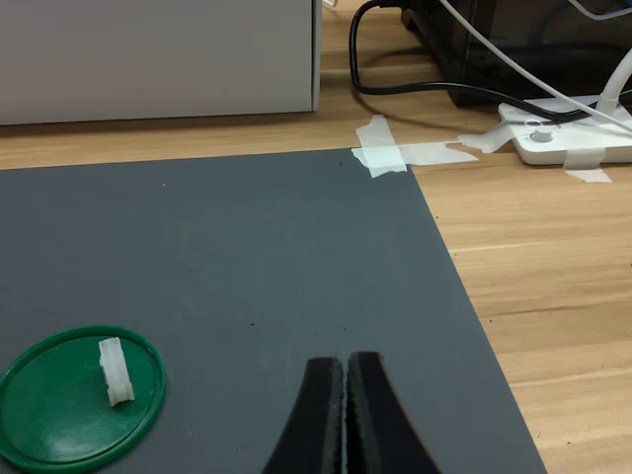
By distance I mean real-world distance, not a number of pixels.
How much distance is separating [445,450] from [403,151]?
265mm

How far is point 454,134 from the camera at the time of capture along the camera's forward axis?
0.51 metres

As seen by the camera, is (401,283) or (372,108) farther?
(372,108)

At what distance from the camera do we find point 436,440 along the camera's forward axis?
0.950 feet

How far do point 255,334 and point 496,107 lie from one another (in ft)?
1.06

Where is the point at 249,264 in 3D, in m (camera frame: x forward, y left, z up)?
(0.385, 0.043, -0.018)

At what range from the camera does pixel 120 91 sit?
1.657 feet

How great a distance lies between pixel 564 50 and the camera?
520 millimetres

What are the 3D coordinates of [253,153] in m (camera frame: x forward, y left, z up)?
(0.488, 0.052, 0.068)

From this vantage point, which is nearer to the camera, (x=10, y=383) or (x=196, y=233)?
(x=10, y=383)

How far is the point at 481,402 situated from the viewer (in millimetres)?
306

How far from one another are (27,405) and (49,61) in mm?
295

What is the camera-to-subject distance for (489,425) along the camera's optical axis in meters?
0.30

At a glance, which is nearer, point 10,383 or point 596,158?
point 10,383

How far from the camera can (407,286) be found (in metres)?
0.37

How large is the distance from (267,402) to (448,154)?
265 mm

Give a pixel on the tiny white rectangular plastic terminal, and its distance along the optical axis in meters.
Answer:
(116, 370), 0.309 meters

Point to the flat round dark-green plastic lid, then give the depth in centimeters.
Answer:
[60,430], 29.6 centimeters

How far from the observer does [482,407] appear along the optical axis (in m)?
0.30
